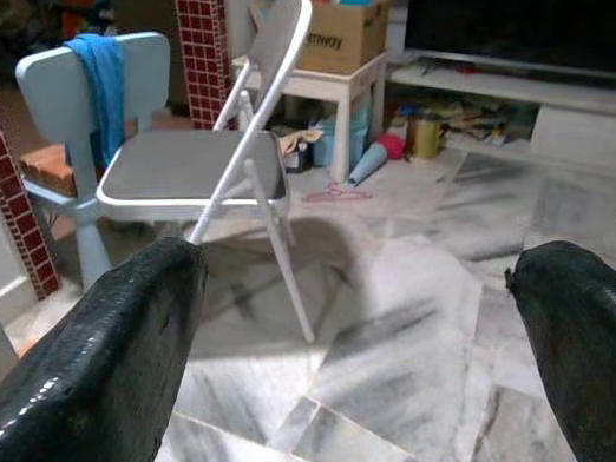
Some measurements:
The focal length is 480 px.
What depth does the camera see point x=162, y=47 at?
117.6 centimetres.
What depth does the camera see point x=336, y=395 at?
104.1 centimetres.
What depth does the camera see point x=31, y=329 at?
119.8 centimetres.
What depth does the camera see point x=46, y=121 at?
100.0 centimetres.
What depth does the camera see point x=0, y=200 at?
112.0 centimetres.
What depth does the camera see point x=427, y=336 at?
118.4 centimetres.
